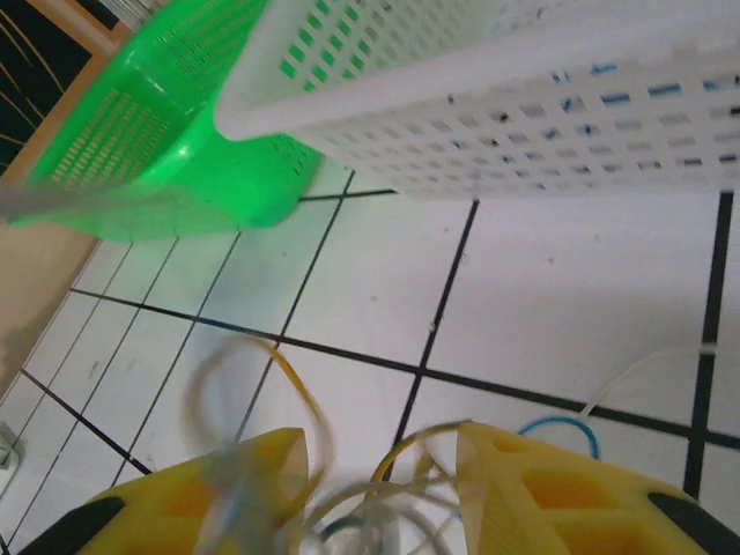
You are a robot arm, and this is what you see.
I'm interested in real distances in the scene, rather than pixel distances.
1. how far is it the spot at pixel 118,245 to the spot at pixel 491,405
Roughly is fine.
~47 cm.
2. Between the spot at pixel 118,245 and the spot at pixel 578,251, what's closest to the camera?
The spot at pixel 578,251.
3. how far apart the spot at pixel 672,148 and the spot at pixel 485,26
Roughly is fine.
~19 cm.
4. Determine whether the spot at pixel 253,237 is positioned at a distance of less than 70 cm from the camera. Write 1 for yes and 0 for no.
1
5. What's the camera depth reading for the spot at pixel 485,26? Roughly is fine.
~28 cm.
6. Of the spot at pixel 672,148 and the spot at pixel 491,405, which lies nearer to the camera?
The spot at pixel 672,148.
